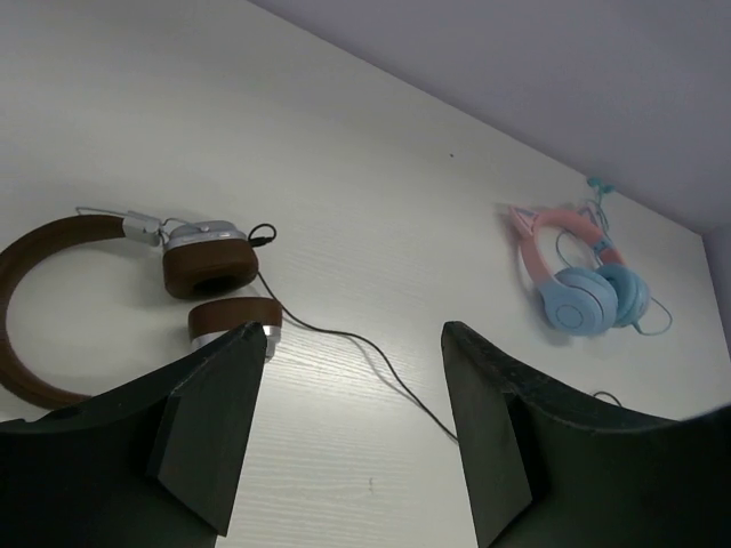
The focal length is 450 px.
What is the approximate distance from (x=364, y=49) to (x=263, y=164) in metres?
0.244

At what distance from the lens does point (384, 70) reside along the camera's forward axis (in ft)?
1.996

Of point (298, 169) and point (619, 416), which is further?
point (298, 169)

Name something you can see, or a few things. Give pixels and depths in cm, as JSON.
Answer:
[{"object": "headphones", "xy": [208, 268], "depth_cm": 33.5}]

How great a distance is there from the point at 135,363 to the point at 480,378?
1.081 feet

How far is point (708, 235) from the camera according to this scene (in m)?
0.865

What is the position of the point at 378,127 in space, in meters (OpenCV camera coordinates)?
(0.012, -0.194, 0.564)

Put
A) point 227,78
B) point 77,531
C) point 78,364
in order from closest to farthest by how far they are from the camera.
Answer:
point 77,531 < point 78,364 < point 227,78

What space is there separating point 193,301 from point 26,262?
0.122 m

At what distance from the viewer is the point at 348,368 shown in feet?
1.424

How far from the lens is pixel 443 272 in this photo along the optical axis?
1.743 ft

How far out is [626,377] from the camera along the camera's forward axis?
0.619 meters

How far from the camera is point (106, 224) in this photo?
35.1cm

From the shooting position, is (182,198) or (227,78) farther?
(227,78)

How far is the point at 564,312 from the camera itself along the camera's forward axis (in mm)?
550

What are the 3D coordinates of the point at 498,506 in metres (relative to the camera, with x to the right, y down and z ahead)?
(0.026, 0.045, 0.088)

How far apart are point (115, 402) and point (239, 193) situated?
0.387m

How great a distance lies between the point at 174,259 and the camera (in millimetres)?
331
